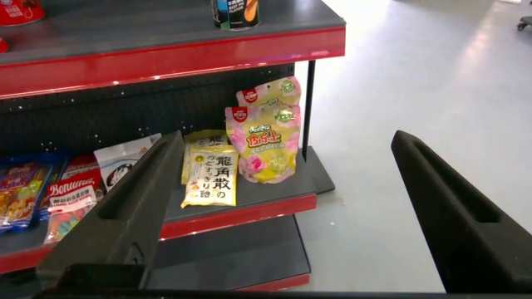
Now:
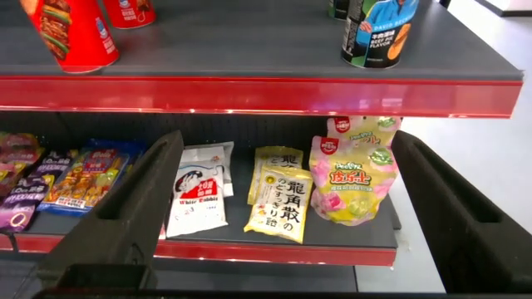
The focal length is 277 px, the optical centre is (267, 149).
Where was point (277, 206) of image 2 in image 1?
[208, 179]
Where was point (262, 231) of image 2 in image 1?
[198, 203]
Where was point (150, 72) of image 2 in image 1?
[42, 55]
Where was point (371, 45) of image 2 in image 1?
[230, 10]
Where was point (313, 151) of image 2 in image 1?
[228, 121]
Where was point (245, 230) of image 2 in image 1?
[182, 206]
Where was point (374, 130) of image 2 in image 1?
[279, 96]
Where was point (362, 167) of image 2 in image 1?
[271, 127]
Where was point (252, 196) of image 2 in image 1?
[185, 177]
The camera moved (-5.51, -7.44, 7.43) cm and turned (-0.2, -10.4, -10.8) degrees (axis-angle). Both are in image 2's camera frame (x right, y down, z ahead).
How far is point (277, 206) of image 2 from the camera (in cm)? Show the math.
Match in image 1: (208, 179)
Lens distortion: small
Without the rotation = (208, 179) rotated by (0.2, 10.4, 10.8) degrees = (255, 171)
Parallax in y = 171 − 206 = -35 px
Pixels from centre = 171 − 149 = 22 px
Depth = (focal length × move down − pixels from centre × move ahead) ÷ parallax = (277 × (-7.44) − 22 × 7.43) ÷ (-35) = (-2060.88 − 163.46) ÷ (-35) = -2224.34 ÷ (-35) = 63.6 cm
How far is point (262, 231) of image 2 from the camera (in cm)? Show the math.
Match in image 1: (198, 203)
Lens distortion: small
Without the rotation = (198, 203) rotated by (0.2, 10.4, 10.8) degrees = (241, 192)
Parallax in y = 192 − 231 = -39 px
Pixels from centre = 192 − 149 = 43 px
Depth = (focal length × move down − pixels from centre × move ahead) ÷ parallax = (277 × (-7.44) − 43 × 7.43) ÷ (-39) = (-2060.88 − 319.49) ÷ (-39) = -2380.37 ÷ (-39) = 61.0 cm
